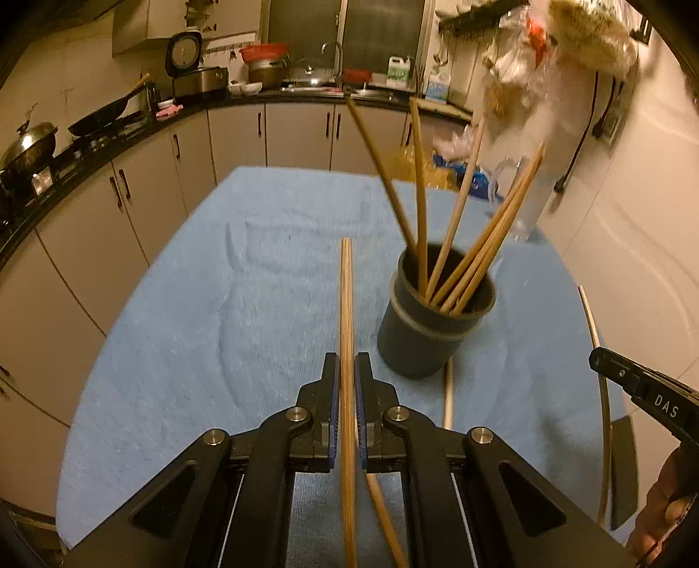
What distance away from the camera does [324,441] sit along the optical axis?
0.065 m

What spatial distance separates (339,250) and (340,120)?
1150 mm

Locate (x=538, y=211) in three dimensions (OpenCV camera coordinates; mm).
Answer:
(375, -157, 413)

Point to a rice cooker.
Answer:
(192, 70)

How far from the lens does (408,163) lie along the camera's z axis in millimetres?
687

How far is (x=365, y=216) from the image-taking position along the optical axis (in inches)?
16.89

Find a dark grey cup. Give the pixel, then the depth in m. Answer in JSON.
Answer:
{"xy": [430, 326], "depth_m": 0.194}

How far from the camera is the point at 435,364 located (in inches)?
9.06

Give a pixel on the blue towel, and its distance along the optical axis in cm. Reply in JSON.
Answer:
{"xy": [227, 306], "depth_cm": 28.1}

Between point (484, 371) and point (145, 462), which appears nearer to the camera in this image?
point (145, 462)

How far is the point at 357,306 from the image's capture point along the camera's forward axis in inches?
11.85

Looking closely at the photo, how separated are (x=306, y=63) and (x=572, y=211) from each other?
1.795 metres

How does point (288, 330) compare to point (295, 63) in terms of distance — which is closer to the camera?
point (288, 330)

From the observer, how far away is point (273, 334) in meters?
0.265

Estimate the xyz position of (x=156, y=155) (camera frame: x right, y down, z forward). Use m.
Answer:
(-0.821, -0.585, 0.828)

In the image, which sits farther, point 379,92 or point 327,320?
point 379,92

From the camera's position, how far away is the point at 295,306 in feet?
0.955

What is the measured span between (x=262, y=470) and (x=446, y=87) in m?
1.875

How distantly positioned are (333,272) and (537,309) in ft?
1.007

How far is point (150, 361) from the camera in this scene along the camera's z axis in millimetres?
219

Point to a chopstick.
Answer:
(347, 297)
